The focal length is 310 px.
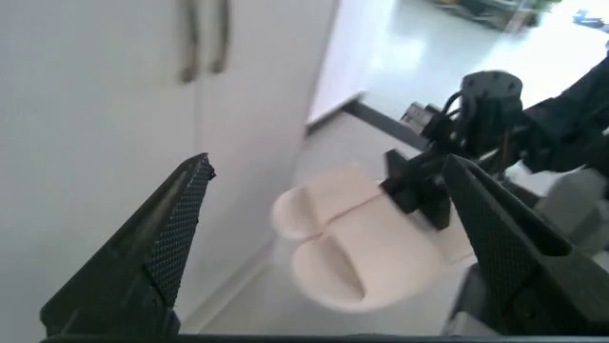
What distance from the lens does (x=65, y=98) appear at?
10.17 inches

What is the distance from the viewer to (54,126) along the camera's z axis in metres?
0.263

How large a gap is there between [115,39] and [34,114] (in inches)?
3.50

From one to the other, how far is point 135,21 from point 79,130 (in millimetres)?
110

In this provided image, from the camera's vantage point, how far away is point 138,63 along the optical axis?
29.3cm

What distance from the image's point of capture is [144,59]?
0.971 feet

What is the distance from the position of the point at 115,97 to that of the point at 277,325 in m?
0.611

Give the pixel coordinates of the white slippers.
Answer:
(352, 237)

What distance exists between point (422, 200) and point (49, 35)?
0.378 m

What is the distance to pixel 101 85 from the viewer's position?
277 mm

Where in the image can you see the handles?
[223,38]

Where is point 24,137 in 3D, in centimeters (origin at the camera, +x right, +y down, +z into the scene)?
(-22.6, -3.1, 24.9)

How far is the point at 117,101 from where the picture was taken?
296mm

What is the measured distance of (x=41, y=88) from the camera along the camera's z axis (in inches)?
9.51

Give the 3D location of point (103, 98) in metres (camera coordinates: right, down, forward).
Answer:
(-0.185, -0.071, 0.285)

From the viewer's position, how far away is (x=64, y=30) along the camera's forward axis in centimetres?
23.4
